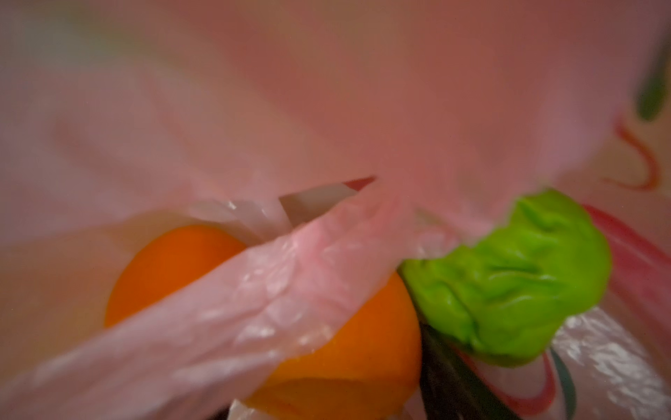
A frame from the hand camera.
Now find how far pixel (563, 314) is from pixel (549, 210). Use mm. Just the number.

29

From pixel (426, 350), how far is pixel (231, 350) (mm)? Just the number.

64

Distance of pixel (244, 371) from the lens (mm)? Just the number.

67

